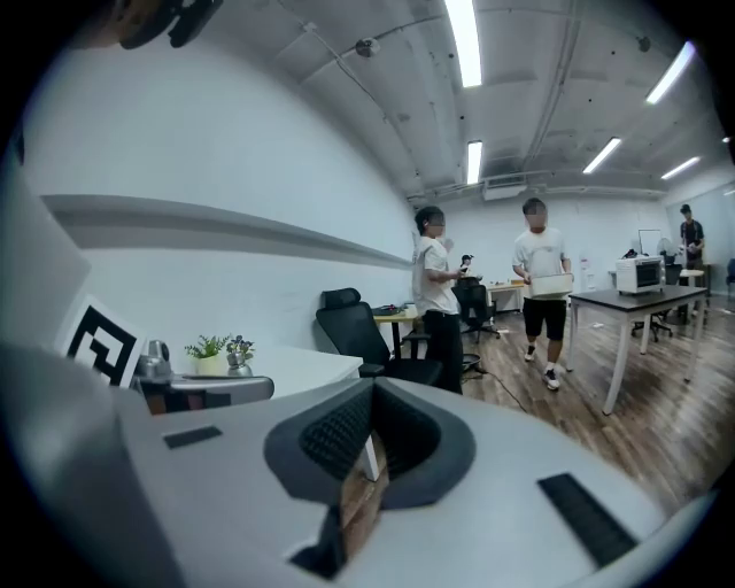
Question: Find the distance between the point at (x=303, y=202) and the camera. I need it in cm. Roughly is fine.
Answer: 106

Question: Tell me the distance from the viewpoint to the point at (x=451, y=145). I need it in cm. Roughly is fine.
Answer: 224

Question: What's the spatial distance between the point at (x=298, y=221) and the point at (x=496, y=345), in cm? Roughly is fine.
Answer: 278

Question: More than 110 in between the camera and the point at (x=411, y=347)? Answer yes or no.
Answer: No

